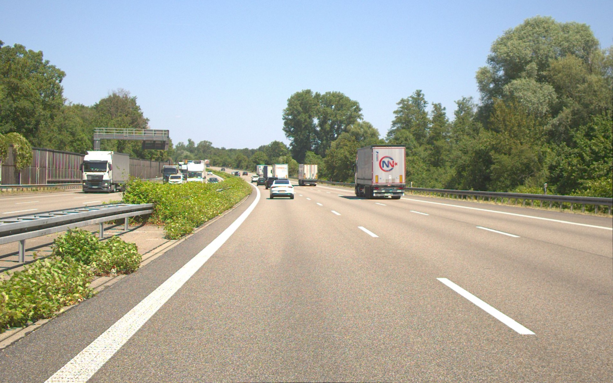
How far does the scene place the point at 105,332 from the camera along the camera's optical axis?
10.7m

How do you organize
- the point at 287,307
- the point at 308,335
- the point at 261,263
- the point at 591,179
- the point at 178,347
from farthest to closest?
the point at 591,179 > the point at 261,263 > the point at 287,307 > the point at 308,335 > the point at 178,347

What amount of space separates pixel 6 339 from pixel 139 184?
23549mm

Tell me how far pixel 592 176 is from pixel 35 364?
2111 inches

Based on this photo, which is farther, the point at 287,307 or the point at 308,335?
the point at 287,307

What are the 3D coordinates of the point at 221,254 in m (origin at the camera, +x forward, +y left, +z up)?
(21.72, 1.64, -1.31)

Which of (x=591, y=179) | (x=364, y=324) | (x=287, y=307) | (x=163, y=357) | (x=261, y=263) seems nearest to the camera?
(x=163, y=357)

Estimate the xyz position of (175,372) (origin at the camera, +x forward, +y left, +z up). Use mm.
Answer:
(8674, 1024, -1455)

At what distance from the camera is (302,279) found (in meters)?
16.5

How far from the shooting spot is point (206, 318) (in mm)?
11764

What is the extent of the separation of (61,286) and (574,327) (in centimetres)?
562

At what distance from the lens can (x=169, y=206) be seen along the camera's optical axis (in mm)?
33877

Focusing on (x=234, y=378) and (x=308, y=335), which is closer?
(x=234, y=378)

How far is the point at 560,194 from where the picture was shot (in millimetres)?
64238

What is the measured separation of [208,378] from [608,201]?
40.7 meters

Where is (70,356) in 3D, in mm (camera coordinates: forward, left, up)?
(9280, 1983, -1419)

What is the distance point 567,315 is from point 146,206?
19.1m

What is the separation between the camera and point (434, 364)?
8.93 meters

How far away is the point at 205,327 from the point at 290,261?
8808 mm

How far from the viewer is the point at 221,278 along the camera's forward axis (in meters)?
16.5

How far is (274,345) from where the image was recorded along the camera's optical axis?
1003 cm

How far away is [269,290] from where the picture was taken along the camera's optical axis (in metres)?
14.8

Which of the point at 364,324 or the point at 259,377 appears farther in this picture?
the point at 364,324
